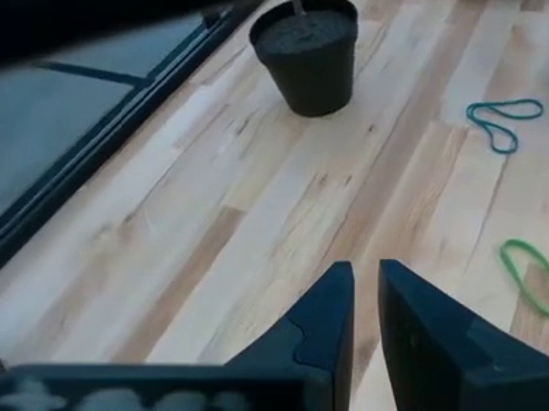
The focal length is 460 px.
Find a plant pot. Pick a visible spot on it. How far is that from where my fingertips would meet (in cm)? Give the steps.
Where the fingertips would meet: pixel (369, 281), depth ≈ 11.0 cm
Plant pot: pixel (303, 44), depth ≈ 49.1 cm
Forward = object depth - fingertip depth = 49.1 - 11.0 = 38.1 cm
Right of the fingertips ≈ -3.6 cm
Down from the fingertips ≈ -18.9 cm
Distance = √(forward² + right² + down²) = √(38.1² + (-3.6)² + (-18.9)²) = 42.7 cm
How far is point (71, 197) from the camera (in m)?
0.535
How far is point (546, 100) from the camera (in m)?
0.490
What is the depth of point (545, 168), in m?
0.431
